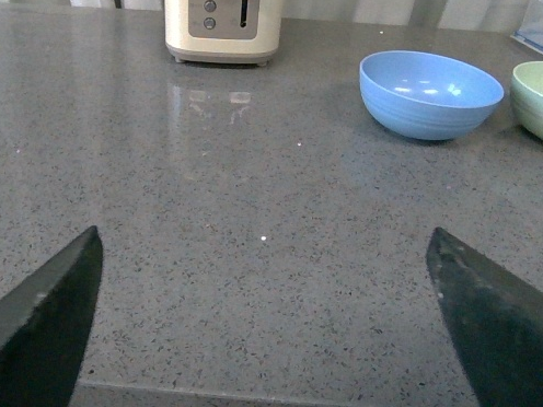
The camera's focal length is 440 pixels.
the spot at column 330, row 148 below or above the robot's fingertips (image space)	Above
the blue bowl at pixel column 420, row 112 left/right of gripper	Right
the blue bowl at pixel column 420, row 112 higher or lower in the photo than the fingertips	Higher
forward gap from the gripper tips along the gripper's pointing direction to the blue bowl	27.2 cm
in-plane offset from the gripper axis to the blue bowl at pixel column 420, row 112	16.9 cm to the right, 9.3 cm down
